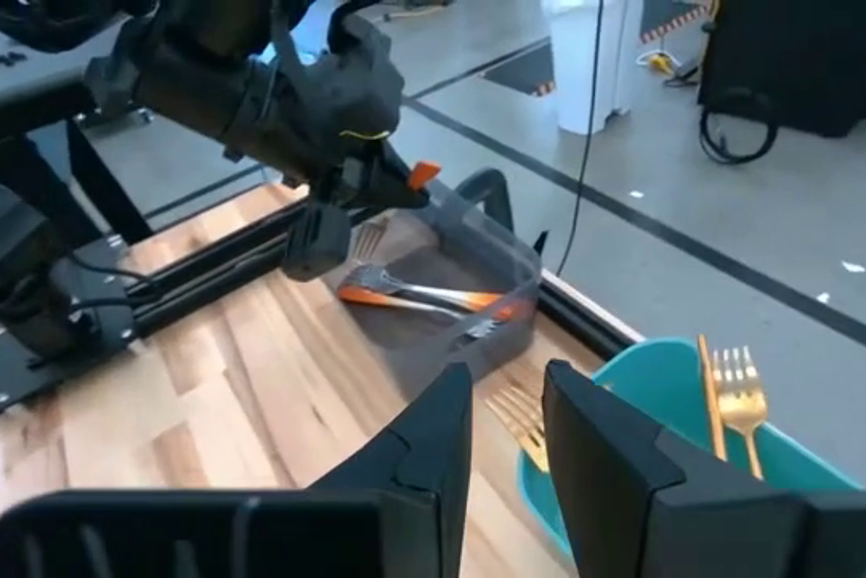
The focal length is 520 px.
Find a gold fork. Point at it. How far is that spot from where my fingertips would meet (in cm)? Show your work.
Where the fingertips would meet: pixel (513, 379), depth ≈ 10.9 cm
Gold fork: pixel (735, 374), depth ≈ 31.8 cm
Forward = object depth - fingertip depth = 31.8 - 10.9 = 20.9 cm
Right of the fingertips ≈ 15.7 cm
Down from the fingertips ≈ 3.3 cm
Distance = sqrt(forward^2 + right^2 + down^2) = sqrt(20.9^2 + 15.7^2 + 3.3^2) = 26.3 cm
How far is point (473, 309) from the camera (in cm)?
44.6
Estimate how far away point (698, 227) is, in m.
1.76
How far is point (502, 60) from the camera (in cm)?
305.8
